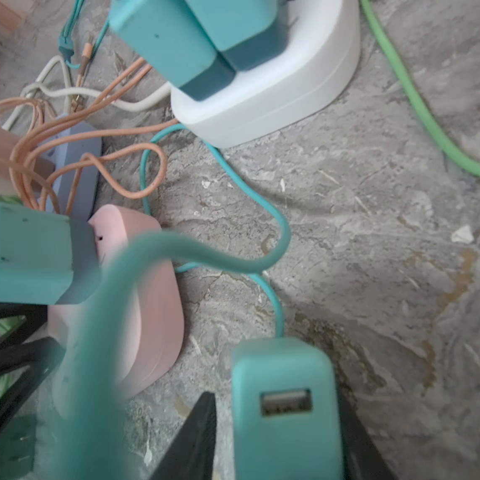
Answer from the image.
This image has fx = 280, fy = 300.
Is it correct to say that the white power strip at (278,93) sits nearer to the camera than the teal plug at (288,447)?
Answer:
no
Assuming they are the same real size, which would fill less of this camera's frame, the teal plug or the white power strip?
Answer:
the white power strip
